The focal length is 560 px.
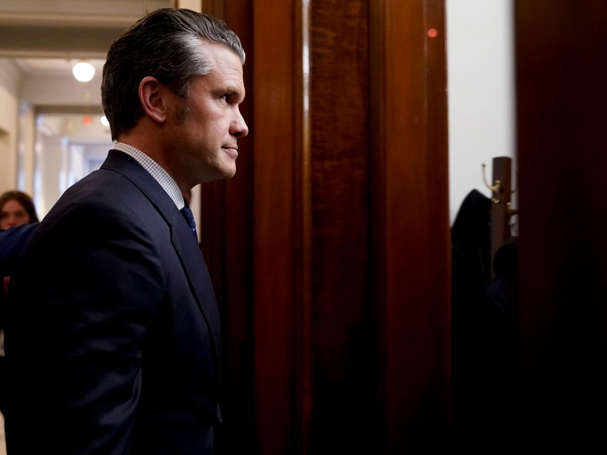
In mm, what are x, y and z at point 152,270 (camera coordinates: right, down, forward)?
(-243, 70, 899)

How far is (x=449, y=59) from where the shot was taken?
208cm

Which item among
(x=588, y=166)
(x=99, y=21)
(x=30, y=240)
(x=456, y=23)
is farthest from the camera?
(x=99, y=21)

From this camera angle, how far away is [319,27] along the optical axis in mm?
1527

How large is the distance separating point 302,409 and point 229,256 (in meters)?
0.46

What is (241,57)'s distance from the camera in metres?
1.25

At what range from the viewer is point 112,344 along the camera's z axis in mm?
828

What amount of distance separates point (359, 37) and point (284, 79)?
0.25 metres

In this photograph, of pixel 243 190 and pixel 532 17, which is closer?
pixel 532 17

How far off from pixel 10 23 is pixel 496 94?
3398mm

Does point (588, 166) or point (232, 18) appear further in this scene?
point (232, 18)

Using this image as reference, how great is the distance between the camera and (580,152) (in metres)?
0.38

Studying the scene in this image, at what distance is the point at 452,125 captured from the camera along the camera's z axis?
2.07m

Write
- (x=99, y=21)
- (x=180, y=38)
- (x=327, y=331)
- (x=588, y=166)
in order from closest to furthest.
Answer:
(x=588, y=166), (x=180, y=38), (x=327, y=331), (x=99, y=21)

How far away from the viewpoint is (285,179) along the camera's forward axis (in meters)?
1.50

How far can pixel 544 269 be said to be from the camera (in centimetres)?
40

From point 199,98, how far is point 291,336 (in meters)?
0.68

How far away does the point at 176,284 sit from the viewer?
967mm

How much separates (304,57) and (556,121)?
1178 mm

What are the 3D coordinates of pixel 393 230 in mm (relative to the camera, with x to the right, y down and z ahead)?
(239, 9, 1465)

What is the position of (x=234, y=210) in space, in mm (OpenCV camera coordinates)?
(-194, -47, 1555)

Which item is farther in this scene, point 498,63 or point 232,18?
point 498,63

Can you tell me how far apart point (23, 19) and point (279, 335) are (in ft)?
11.0
